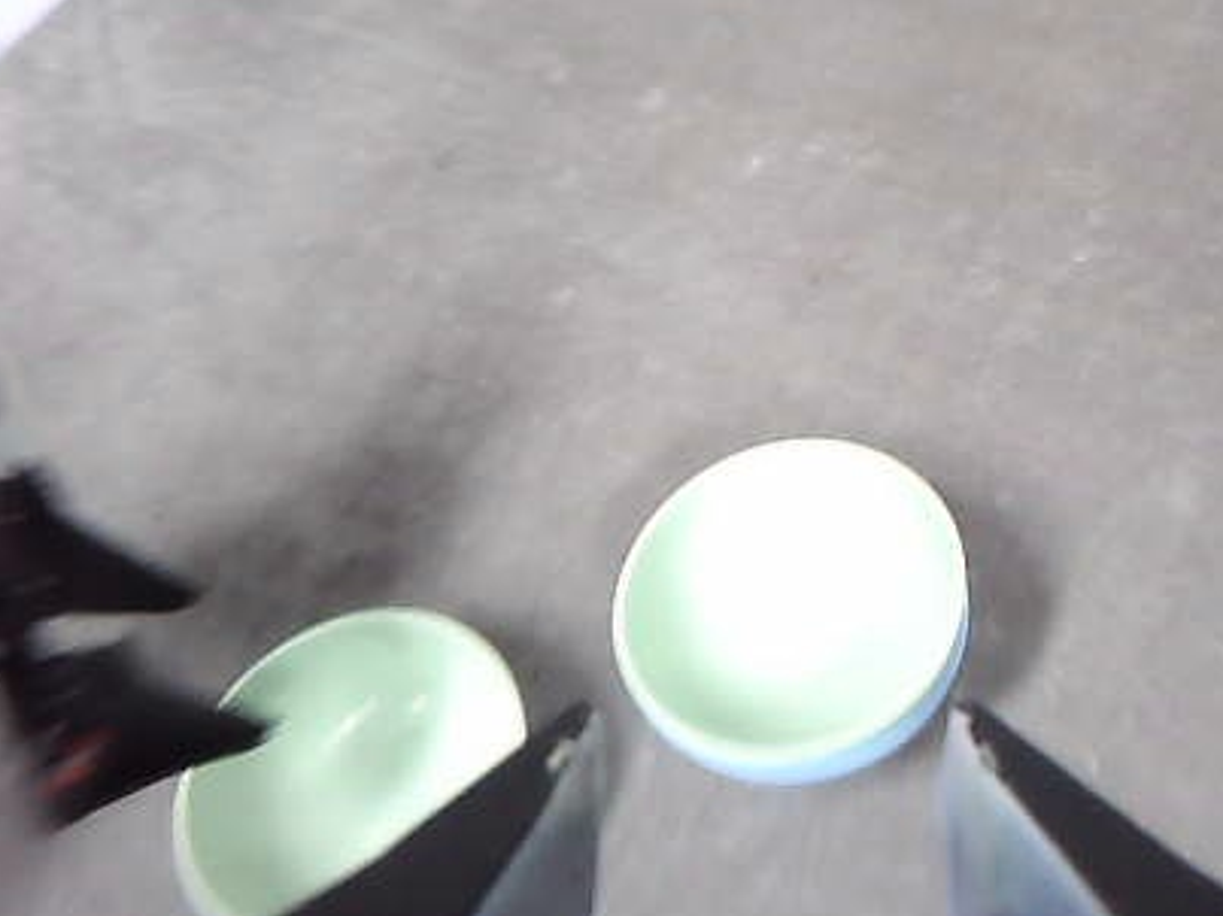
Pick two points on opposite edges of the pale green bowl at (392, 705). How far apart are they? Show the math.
True size ≈ 14.3 cm
Opposite edges: (177, 869), (476, 635)
Apparent size = √((476 - 177)² + (869 - 635)²) = 380 px
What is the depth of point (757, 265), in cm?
68.1
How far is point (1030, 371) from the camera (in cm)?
62.2
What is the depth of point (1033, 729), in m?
0.536
